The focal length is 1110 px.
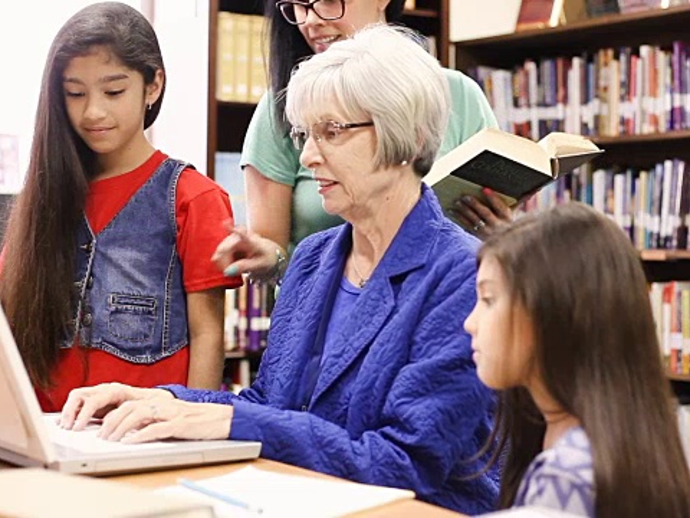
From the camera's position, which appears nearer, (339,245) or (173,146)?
(339,245)

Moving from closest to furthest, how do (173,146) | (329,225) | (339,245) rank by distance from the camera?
(339,245) < (329,225) < (173,146)

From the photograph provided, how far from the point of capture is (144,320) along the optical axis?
1.97 m

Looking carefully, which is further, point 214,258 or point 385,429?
point 214,258

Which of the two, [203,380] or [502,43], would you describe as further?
[502,43]

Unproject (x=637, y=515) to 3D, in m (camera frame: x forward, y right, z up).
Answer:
(1.11, 0.29, -0.26)

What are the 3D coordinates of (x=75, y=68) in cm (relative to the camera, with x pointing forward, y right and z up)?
(197, -48, 34)

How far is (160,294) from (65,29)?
1.64ft

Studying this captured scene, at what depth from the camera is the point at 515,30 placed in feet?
14.0

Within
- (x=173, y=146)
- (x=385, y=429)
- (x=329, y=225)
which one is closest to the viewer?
(x=385, y=429)

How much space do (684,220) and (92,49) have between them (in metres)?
2.45

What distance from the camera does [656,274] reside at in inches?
159

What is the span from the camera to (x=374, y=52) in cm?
167

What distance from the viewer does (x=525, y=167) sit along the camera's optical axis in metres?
1.82

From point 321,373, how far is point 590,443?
0.60 meters

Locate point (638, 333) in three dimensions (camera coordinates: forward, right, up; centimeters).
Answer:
(120, 32, -8)

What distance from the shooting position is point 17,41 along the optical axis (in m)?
3.97

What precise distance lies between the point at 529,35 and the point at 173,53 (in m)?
1.34

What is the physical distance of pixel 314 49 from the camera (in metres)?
2.31

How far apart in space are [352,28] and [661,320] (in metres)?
2.08

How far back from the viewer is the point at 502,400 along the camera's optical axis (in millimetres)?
1381

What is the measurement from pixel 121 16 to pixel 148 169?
28cm

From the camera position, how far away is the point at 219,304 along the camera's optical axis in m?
2.01
